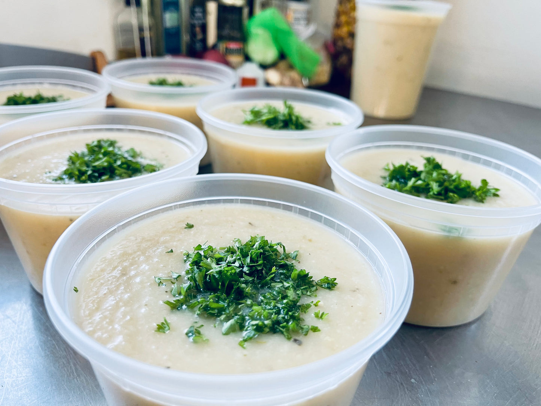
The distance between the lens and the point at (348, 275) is 25.8 cm.
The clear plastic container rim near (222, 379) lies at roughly 19.0 cm from the camera.
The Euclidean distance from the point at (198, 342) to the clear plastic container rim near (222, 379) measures 3.3 cm.
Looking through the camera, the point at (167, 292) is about 24.4 cm away.
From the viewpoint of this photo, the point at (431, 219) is 27.8 cm away.
